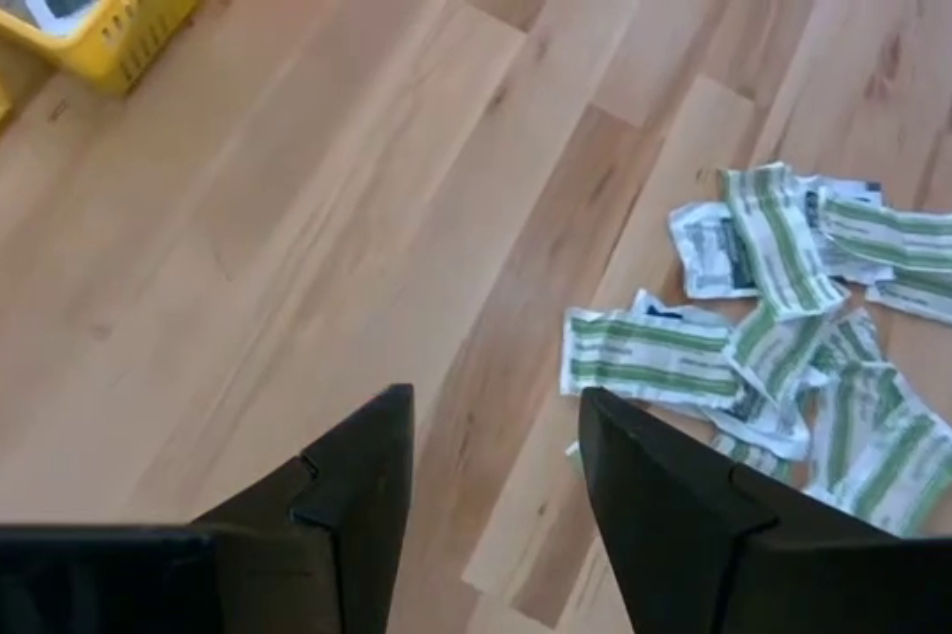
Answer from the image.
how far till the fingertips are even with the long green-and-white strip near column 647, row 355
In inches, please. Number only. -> 5.5
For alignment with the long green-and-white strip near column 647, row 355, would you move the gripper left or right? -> right
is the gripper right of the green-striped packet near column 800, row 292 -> no
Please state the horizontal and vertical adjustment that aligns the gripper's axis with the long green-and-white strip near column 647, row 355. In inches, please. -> right: 3.1, then down: 1.8
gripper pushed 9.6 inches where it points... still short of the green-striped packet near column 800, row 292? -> no
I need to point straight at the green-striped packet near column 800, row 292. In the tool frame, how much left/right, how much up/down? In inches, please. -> right: 6.1, then down: 0.9
